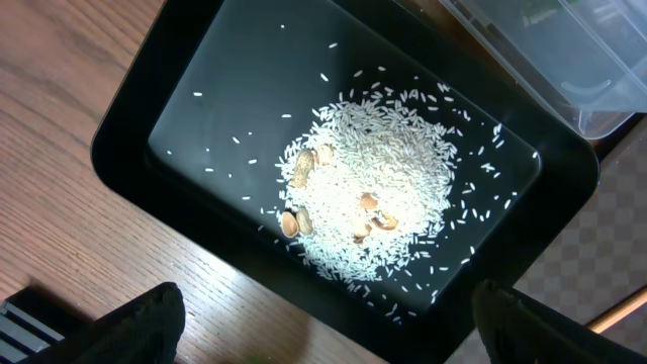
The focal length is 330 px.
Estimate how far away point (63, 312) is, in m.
0.270
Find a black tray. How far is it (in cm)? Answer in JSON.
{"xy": [259, 60], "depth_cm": 22.4}
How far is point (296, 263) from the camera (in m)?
0.252
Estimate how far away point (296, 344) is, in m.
0.273
